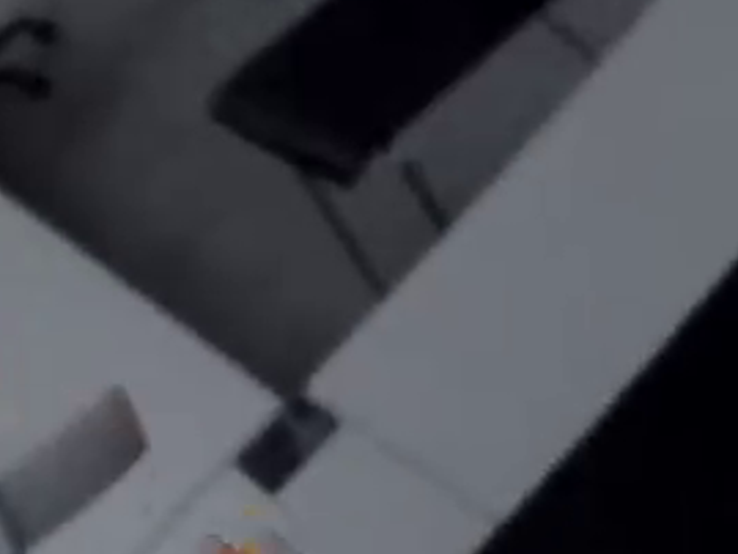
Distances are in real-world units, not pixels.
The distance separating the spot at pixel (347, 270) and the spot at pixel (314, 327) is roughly 0.12 meters.
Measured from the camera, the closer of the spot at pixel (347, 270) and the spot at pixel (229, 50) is the spot at pixel (347, 270).
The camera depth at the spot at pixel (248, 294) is 2.56 meters.
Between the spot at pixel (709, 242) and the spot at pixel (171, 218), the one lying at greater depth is the spot at pixel (171, 218).
